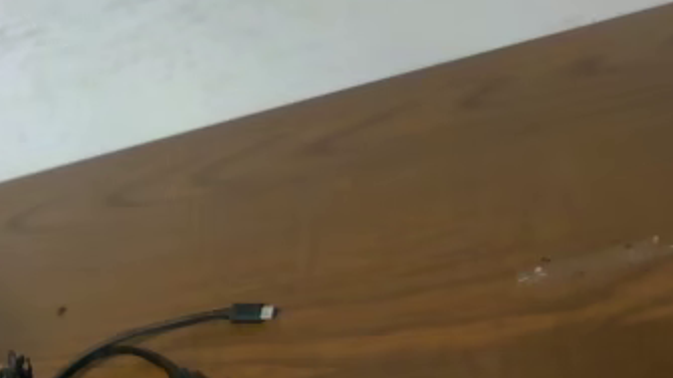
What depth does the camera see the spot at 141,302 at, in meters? 0.445 m
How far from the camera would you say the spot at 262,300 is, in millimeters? 402 mm
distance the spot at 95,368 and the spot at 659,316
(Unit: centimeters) 31.8 cm
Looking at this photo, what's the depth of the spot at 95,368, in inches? 15.8 in
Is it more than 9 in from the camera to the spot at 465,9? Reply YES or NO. YES
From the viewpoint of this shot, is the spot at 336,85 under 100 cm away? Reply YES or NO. YES
